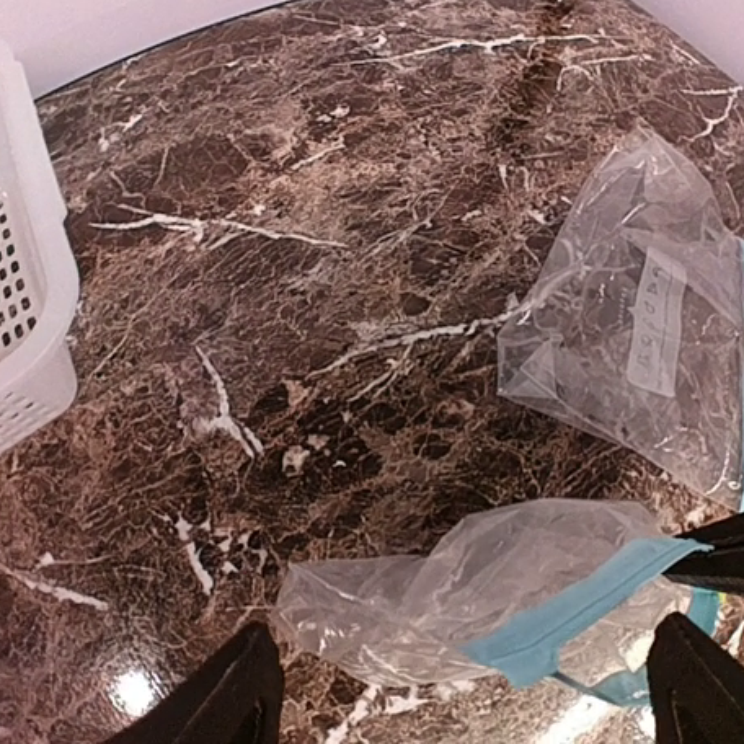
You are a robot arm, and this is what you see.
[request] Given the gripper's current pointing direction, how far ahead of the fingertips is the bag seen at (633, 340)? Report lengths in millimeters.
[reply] Something like 252 mm.
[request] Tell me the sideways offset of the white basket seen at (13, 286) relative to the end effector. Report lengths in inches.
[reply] Something like 10.6 in left.
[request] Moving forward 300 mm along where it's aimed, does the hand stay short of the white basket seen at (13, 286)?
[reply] No
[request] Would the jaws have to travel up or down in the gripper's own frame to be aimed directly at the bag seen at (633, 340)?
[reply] Move down.
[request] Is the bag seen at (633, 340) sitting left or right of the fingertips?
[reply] The answer is right.
